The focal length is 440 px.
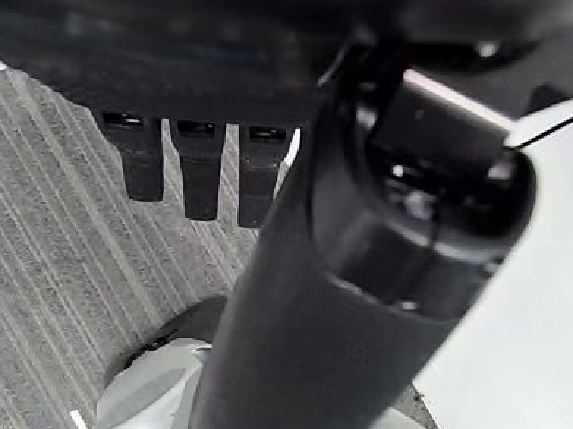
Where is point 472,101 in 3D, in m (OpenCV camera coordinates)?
(0.022, -0.013, 0.053)

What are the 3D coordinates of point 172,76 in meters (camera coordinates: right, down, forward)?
(-0.016, -0.019, 0.064)

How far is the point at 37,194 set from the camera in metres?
0.593

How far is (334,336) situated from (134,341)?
583 millimetres

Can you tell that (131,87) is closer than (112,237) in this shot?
Yes

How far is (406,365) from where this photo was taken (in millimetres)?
66

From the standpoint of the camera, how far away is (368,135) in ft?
0.187

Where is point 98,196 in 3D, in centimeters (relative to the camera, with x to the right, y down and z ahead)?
(-26.1, -2.4, 60.9)

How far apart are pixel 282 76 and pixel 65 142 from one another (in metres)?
0.635

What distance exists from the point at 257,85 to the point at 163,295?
579 mm

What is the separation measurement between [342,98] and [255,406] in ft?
0.193

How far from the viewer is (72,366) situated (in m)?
0.565

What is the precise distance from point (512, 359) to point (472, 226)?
50.6cm

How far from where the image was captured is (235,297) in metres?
0.080

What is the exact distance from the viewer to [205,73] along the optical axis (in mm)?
62

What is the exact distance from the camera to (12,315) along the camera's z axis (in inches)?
22.08

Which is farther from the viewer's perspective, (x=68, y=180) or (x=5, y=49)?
(x=68, y=180)

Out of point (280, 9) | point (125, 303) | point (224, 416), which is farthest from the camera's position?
point (125, 303)

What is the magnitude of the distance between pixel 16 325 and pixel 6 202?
0.164m

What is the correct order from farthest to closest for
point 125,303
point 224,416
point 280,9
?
point 125,303, point 224,416, point 280,9

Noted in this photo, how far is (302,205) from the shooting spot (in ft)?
0.204

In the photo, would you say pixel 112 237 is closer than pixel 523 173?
No

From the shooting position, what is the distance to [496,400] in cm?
55.9
